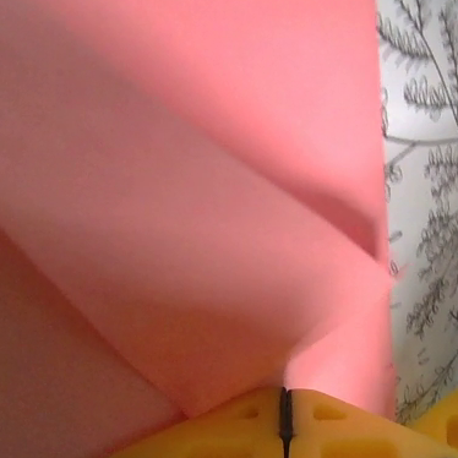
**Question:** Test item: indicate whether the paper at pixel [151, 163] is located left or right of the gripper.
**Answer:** left

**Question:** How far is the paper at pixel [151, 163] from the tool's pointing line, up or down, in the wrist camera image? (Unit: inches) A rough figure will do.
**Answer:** 2 inches up

